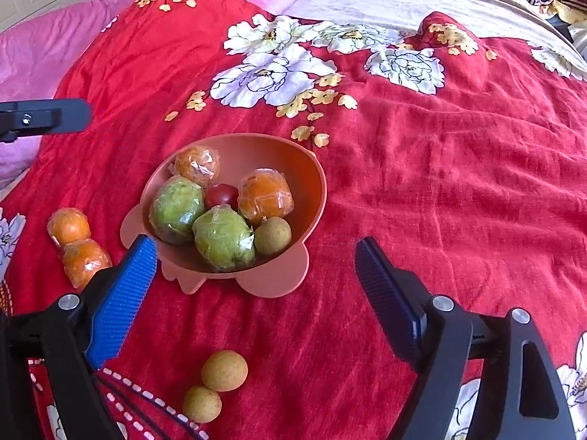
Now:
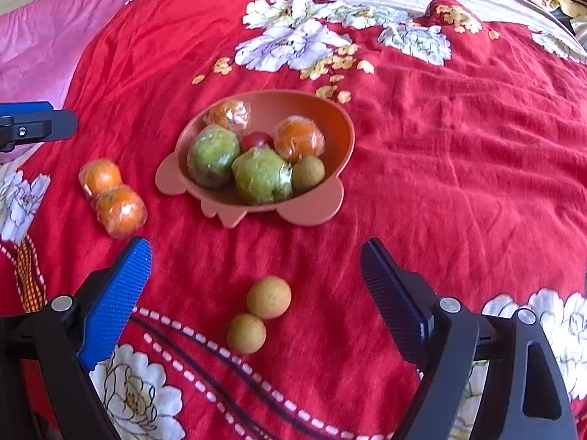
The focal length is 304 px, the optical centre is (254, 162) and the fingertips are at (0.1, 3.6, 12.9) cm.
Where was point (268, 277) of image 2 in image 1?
[225, 351]
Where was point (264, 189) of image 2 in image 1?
[223, 257]
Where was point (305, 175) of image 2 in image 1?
[268, 241]
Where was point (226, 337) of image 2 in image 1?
[182, 406]
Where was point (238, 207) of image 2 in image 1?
[197, 273]
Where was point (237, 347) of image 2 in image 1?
[193, 416]
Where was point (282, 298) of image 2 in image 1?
[236, 376]
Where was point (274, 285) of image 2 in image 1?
[229, 362]
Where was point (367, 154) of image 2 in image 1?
[342, 211]
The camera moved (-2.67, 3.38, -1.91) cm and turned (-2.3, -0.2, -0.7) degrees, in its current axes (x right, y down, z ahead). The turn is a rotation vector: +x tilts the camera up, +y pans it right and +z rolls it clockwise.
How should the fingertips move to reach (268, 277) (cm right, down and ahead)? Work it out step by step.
Match in image 1: (225, 351)
Lens distortion: too large to triangulate
Depth ~ 17.1 cm
Right of the camera ~ 0.8 cm
Down from the camera ~ 6.8 cm
Offset = (right, down, depth) - fingertips = (0.8, 6.8, 17.1) - (0.1, 3.6, 12.9) = (0.7, 3.2, 4.2) cm
Would the fingertips close on that exact spot? no
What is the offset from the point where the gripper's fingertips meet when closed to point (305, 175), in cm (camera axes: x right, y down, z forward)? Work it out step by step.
Match in image 1: (268, 241)
Lens distortion: small
With the camera's turn undone = (268, 241) rotated by (2.3, 0.2, 0.7) degrees = (268, 228)
Disparity in y = 228 - 175 = 53 px
Pixels from centre = 228 - 162 = 66 px
Depth = (focal length * move down - pixels from centre * move ahead) / disparity = (304 * 3.38 - 66 * (-1.91)) / 53 = (1027.52 - (-126.06)) / 53 = 1153.58 / 53 = 21.8 cm
Right of the camera = (x - centre x) * depth / focal length = (305 - 254) * 21.8 / 304 = 3.7 cm
Down from the camera = (y - centre y) * depth / focal length = (175 - 162) * 21.8 / 304 = 0.9 cm
Offset = (right, down, depth) - fingertips = (3.7, 0.9, 21.8) - (0.1, 3.6, 12.9) = (3.6, -2.7, 8.9) cm
Would the fingertips close on that exact spot? no
